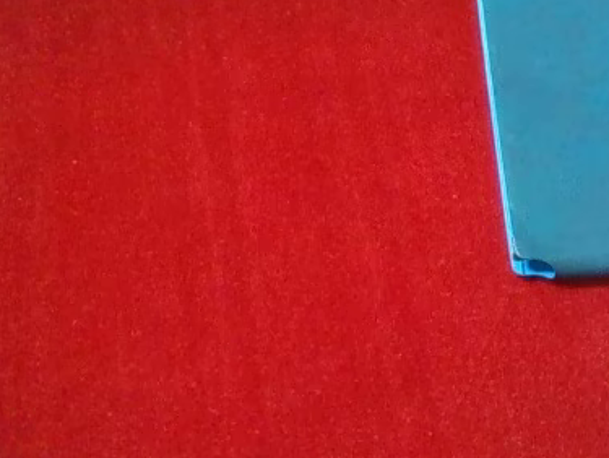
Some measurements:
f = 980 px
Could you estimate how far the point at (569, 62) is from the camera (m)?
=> 0.412 m
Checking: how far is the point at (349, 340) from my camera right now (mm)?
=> 375 mm
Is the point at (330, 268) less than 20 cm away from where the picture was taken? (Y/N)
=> N
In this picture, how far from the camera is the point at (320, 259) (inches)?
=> 15.4 in
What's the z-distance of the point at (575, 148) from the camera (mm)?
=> 393 mm
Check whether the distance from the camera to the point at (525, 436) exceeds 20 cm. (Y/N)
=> Y
